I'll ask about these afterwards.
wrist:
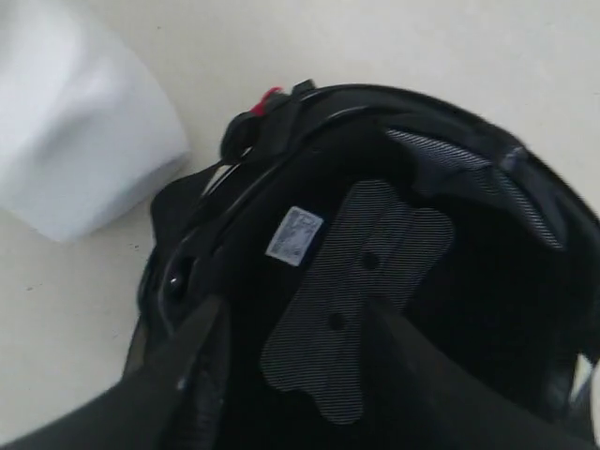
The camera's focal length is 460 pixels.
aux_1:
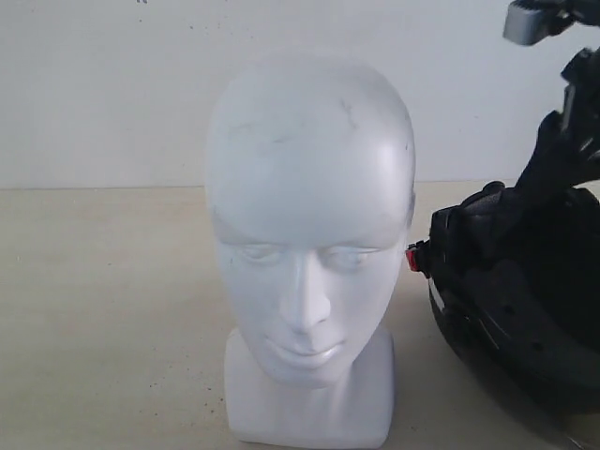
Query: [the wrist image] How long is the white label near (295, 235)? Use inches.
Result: Roughly 1.5in.
